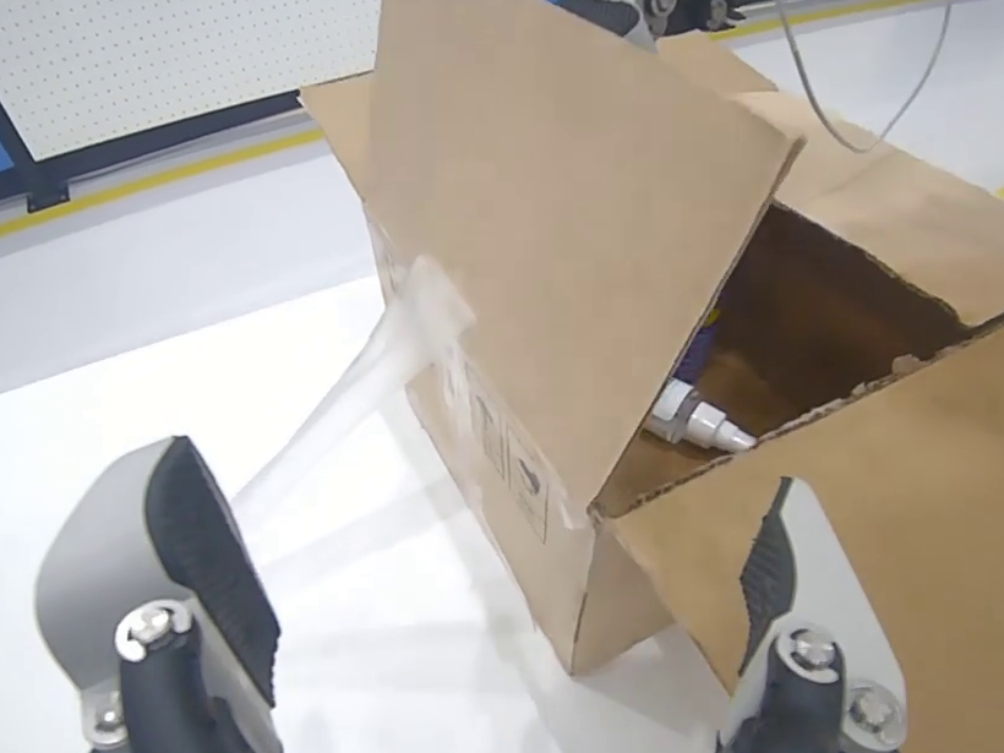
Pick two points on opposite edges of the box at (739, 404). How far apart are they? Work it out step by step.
Real span ≈ 34.2 cm
Opposite edges: (596, 666), (882, 147)
Apparent span = √((882 − 596)² + (666 − 147)²) = 593 px
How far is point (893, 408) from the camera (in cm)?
20.8
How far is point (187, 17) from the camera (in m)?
1.797
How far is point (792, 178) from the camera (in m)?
0.315
